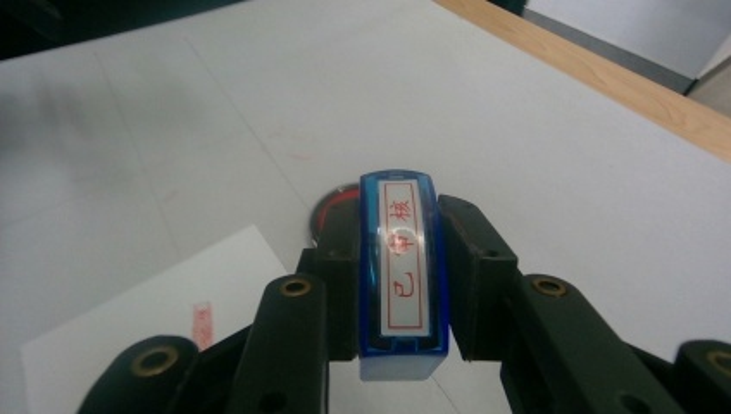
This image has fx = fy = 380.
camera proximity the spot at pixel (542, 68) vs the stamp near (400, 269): the stamp near (400, 269)
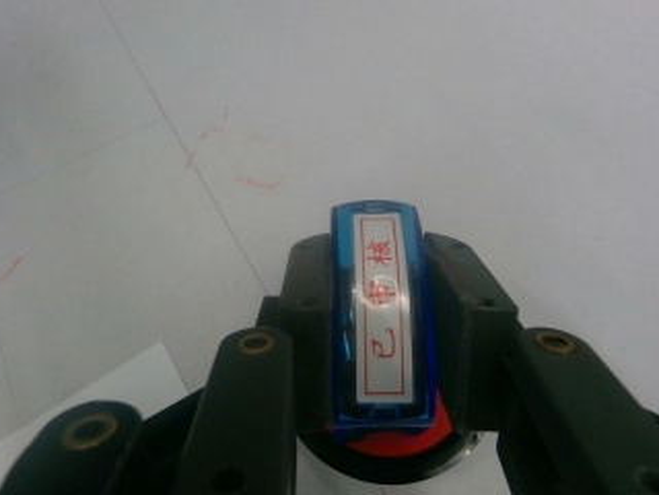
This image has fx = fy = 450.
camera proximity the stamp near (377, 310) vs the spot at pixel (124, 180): the stamp near (377, 310)
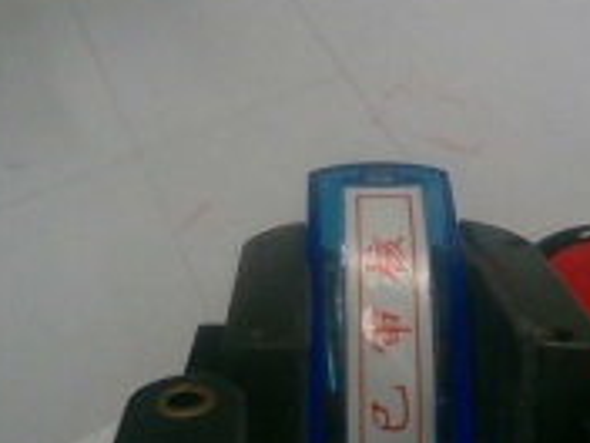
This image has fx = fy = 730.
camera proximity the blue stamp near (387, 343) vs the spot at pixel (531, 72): the blue stamp near (387, 343)
